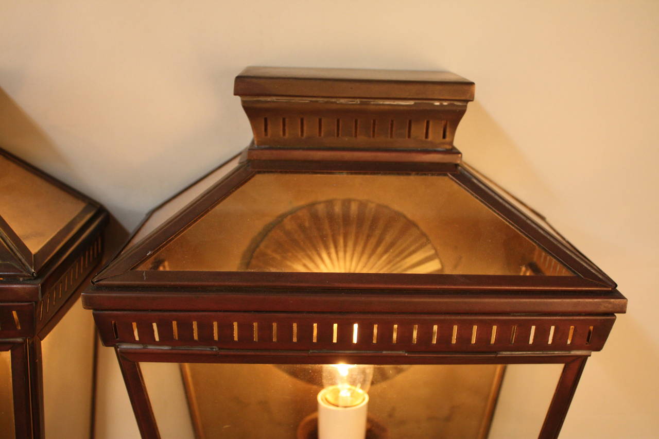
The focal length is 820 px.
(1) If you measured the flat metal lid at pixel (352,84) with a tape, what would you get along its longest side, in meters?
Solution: 0.150
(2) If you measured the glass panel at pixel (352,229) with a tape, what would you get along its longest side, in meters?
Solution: 0.258
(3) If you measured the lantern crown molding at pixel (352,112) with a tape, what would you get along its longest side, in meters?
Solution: 0.139
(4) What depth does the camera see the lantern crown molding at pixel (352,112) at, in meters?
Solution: 0.524
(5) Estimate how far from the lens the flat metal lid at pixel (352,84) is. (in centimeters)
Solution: 51.7
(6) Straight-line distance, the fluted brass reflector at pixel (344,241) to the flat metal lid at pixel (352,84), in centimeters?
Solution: 10.1
